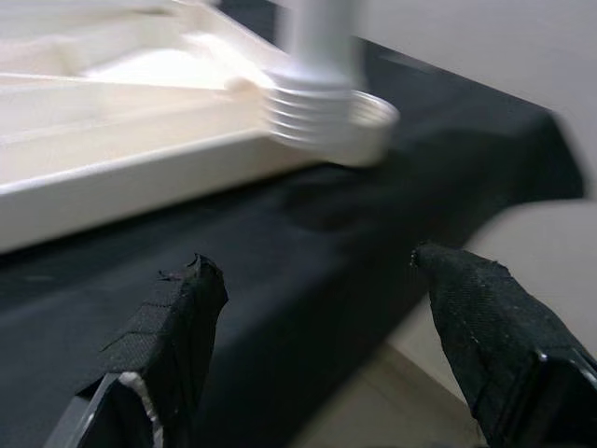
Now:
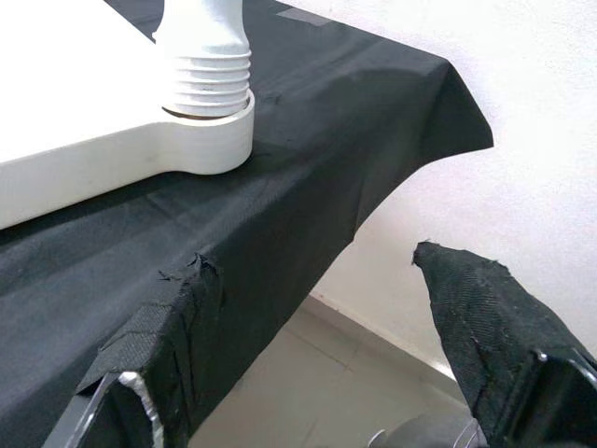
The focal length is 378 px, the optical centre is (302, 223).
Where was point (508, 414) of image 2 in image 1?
on the gripper
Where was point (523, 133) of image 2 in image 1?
out of view
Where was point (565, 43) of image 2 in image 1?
out of view
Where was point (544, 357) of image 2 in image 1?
on the gripper
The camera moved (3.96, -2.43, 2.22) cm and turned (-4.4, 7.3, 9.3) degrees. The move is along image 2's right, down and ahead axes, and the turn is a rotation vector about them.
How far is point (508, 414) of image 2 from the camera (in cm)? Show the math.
In image 1: it moves with the camera, so can't triangulate
Estimated depth ≈ 6.8 cm
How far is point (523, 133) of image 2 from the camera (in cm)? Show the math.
In image 1: out of view, so can't triangulate
Estimated depth ≈ 50.8 cm
